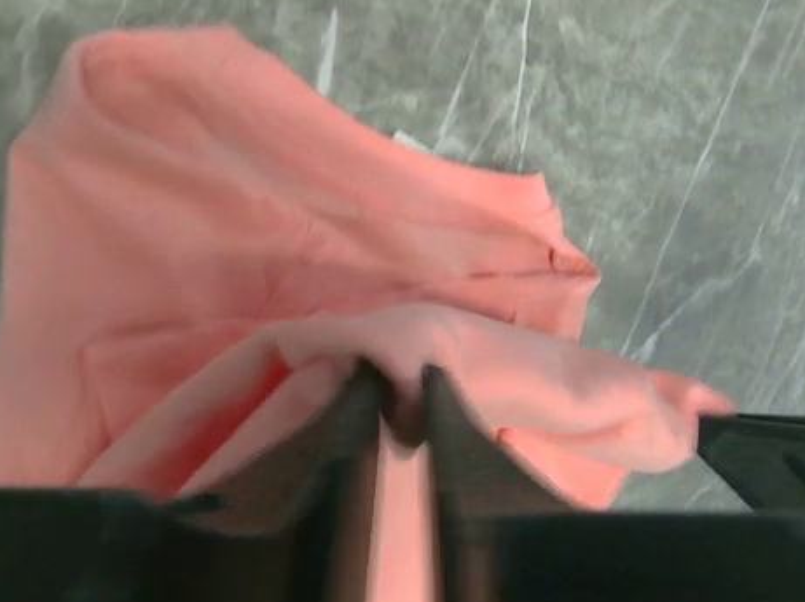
How far left or right should I steer the arm to line up with the pink cloth at (220, 239) (inches)? Tell me briefly.

My estimate is 2.4 inches left.

Moving forward 2 inches along where it's aimed, does the hand stay short of the pink cloth at (220, 239)?

Yes.

